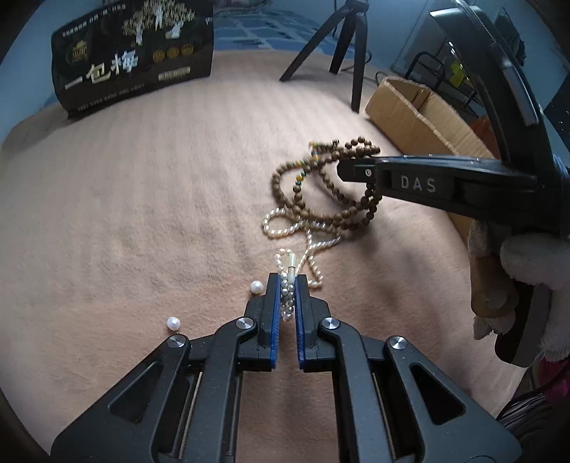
1. Which sits further from the lens, the surface at <398, 145> or the surface at <240, 346>?
surface at <398, 145>
2. Which sits further from the lens, the surface at <318, 273> or the surface at <312, 300>?
surface at <318, 273>
3. Which sits further from the lens, the surface at <253, 243> or the surface at <366, 75>?
surface at <366, 75>
4. Find the real distance, not the image one, between the surface at <312, 300> and the surface at <183, 272>. In m, please. Roughly is fine. Number only.
0.09
5. Tell me how far into the scene the surface at <183, 272> sits, measured from the camera. In m, please. Roughly is fine. Number only.
0.13
